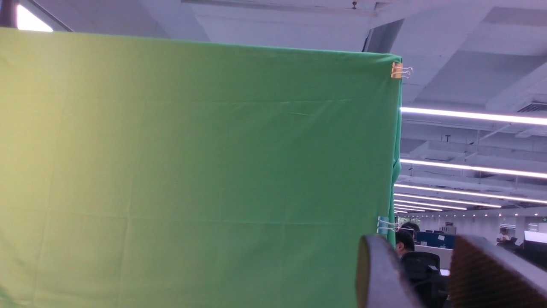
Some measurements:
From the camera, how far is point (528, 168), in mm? 6824mm
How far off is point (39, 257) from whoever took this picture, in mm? 728mm
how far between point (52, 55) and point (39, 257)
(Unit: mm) 384mm
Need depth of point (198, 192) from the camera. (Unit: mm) 727mm
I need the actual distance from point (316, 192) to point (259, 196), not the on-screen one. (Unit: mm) 107mm
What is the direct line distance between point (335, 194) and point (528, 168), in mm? 7423mm
